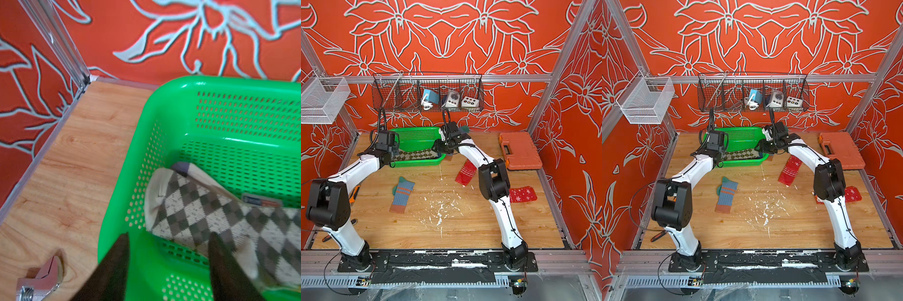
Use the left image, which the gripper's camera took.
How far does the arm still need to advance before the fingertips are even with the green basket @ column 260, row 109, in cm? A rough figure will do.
18 cm.
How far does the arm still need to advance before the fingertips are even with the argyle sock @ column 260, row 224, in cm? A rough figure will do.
8 cm.
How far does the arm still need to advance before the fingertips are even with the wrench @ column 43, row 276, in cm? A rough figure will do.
6 cm.
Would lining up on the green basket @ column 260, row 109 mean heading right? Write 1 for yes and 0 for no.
1
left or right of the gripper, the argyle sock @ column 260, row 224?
Right.
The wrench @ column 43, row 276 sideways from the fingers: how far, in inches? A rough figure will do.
Left 6 in.
